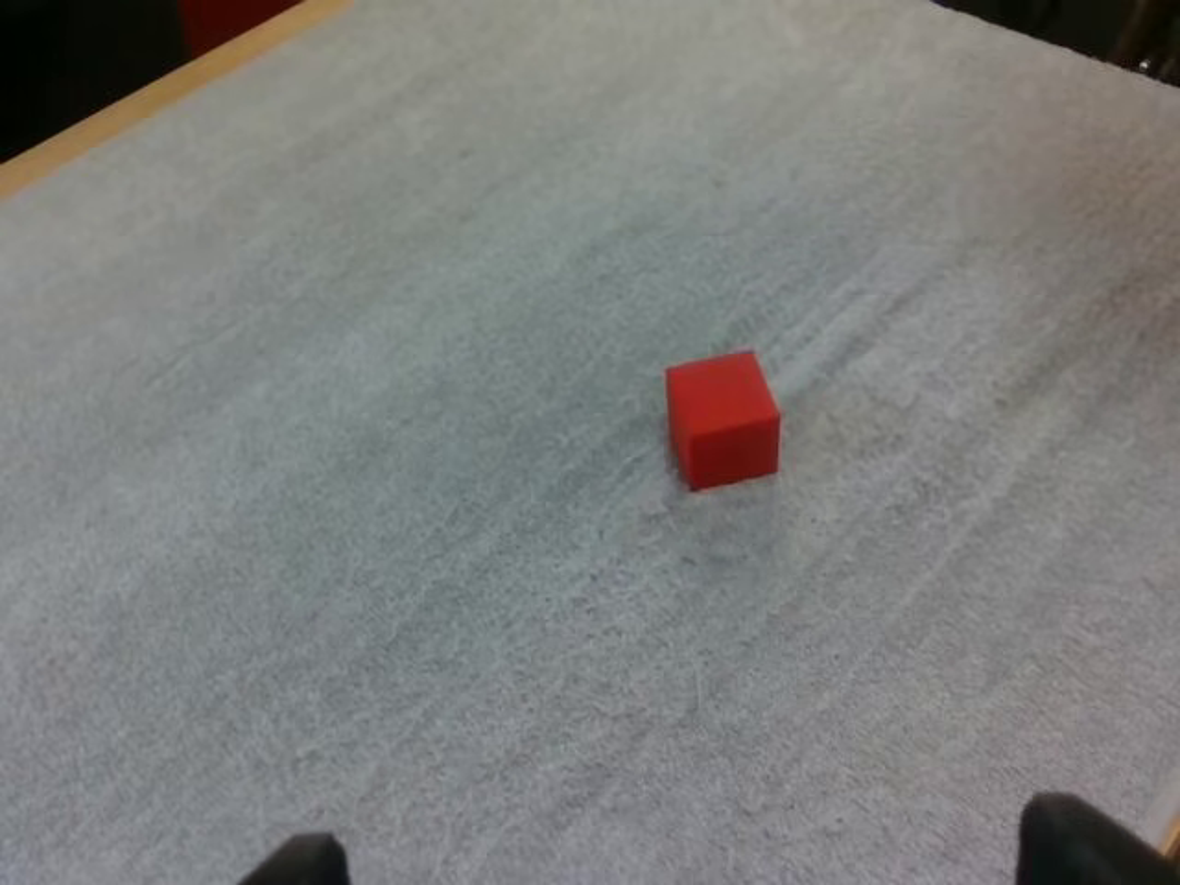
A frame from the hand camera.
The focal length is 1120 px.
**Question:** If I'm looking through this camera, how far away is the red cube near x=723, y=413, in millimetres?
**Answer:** 340 millimetres

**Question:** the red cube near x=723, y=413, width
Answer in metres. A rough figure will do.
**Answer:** 0.03 metres

